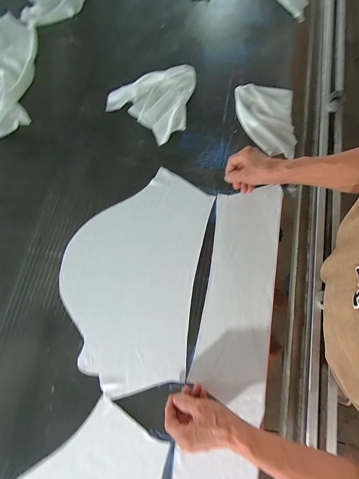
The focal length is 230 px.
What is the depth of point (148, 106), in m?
0.58
